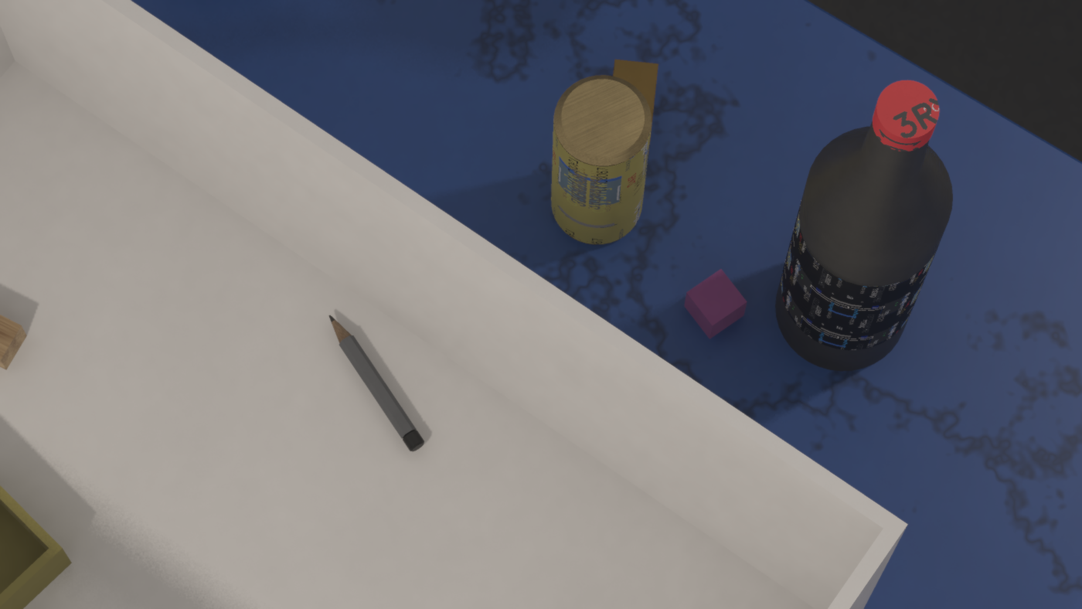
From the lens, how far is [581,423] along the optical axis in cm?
158.1

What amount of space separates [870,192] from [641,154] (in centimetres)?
16.7

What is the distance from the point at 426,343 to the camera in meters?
1.646

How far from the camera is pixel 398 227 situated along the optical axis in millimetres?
1483

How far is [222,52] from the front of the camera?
170.5 centimetres

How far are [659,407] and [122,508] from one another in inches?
13.36

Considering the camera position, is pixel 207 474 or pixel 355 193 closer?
pixel 355 193

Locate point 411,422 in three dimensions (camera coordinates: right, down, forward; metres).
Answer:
(-0.073, 0.067, 1.625)

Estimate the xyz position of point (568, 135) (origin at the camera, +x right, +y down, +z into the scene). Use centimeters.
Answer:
(1.5, -9.1, 154.6)

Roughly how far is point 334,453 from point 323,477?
15 millimetres

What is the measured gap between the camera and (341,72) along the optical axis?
1.702 metres

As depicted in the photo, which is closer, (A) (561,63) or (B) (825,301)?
(B) (825,301)

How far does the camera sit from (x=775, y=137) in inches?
66.56

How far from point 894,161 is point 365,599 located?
40.9cm

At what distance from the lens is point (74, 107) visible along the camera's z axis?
1690 mm

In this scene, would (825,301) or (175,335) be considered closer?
(825,301)

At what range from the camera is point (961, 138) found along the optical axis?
5.549ft
